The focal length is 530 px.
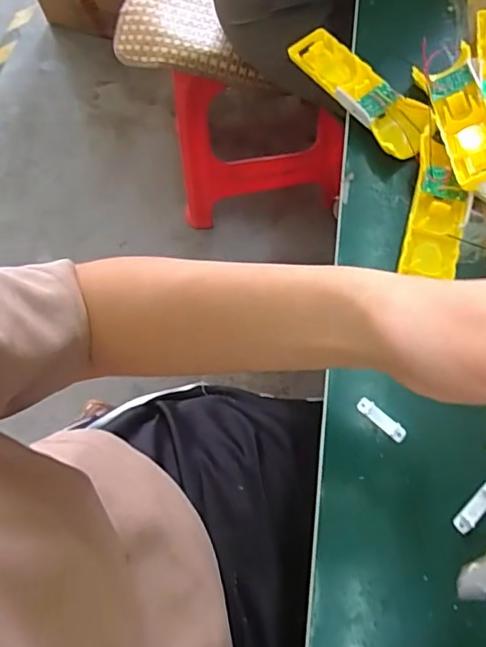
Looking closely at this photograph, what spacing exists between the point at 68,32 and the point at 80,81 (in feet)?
0.736

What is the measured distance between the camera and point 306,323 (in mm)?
242

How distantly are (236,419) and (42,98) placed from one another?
1.304m

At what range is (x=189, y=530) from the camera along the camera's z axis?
0.427 m

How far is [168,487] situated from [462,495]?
0.737ft

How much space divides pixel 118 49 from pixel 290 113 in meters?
0.612

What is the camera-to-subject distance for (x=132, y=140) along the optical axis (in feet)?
4.602

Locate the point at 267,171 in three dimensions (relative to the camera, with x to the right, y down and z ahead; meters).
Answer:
(0.057, -0.338, 1.144)

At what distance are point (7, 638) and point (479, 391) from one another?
227 mm

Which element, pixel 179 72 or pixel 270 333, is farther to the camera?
pixel 179 72

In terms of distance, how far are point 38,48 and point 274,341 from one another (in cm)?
165.3

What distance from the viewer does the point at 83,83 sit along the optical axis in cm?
145.9

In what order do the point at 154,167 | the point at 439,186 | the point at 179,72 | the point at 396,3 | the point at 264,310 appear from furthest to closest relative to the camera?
the point at 154,167, the point at 179,72, the point at 396,3, the point at 439,186, the point at 264,310

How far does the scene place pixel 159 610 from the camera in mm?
372

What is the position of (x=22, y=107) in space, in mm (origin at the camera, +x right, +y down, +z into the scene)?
(-582, -584, 1449)

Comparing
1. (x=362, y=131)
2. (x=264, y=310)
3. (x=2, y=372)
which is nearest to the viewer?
(x=264, y=310)

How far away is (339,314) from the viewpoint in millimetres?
226

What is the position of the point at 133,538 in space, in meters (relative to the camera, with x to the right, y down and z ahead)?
(-0.073, 0.146, 0.397)

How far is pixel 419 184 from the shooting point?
0.408 meters

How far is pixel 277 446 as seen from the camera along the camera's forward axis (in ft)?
1.583

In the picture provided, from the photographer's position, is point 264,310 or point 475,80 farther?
point 475,80

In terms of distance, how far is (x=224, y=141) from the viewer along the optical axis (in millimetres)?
1360
